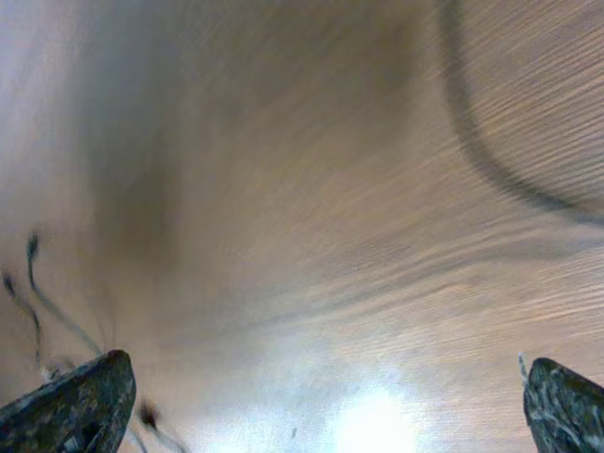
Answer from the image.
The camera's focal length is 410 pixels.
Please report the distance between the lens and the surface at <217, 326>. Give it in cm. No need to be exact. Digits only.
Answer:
36
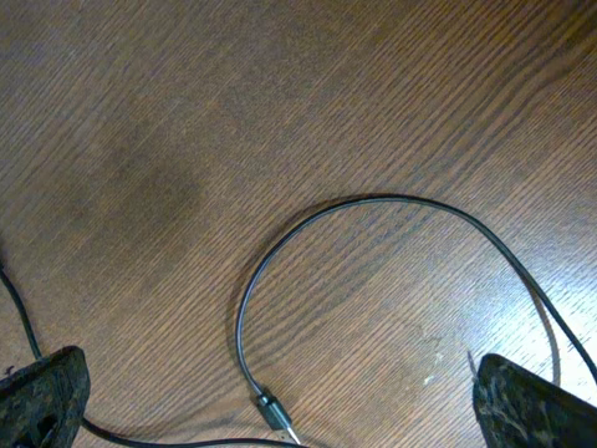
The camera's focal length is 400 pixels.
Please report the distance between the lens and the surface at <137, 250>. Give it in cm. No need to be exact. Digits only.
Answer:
23
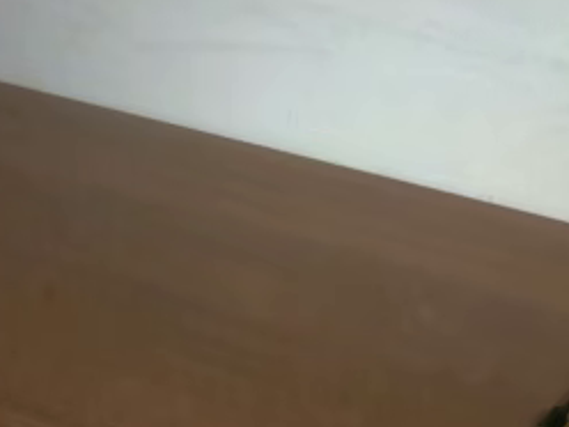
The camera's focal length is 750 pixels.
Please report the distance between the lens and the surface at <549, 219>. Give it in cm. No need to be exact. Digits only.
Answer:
60
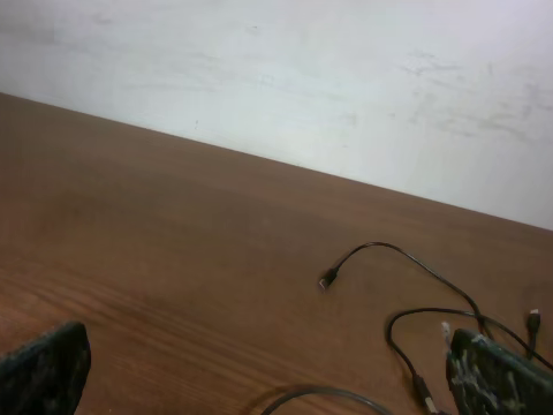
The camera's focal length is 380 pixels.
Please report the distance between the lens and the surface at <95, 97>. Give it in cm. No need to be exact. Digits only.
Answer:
71
